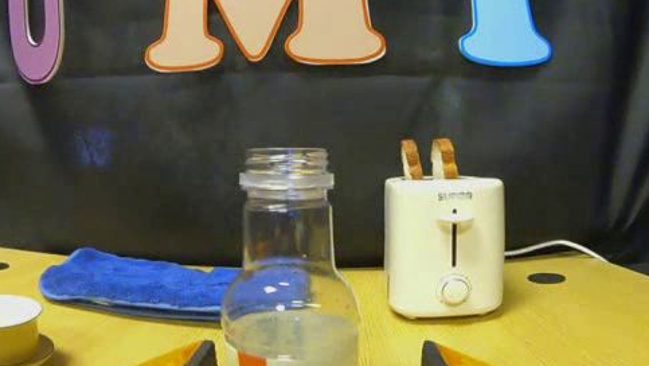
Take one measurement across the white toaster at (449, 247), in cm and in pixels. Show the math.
Real size ≈ 12.8 cm
Edges: (384, 247), (503, 247)
Size in the image = 503 − 384 = 119 px
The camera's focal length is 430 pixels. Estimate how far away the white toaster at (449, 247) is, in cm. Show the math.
Distance = focal length × real size / size in the image = 430 × 12.8 / 119 = 46.3 cm
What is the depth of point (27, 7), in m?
0.572
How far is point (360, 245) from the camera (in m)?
0.668
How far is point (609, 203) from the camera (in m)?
0.663
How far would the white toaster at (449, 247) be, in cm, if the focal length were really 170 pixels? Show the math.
Distance = focal length × real size / size in the image = 170 × 12.8 / 119 = 18.3 cm
